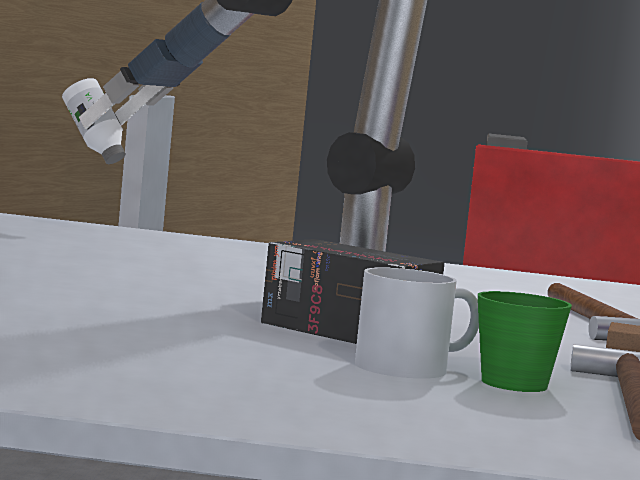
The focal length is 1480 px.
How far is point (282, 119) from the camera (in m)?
6.765
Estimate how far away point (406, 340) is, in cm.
134.7
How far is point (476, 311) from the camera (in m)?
1.413
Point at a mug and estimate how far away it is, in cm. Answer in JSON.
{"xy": [410, 322], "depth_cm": 134.5}
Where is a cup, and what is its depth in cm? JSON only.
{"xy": [519, 338], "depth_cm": 132.8}
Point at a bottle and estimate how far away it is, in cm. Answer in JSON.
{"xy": [102, 128], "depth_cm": 200.9}
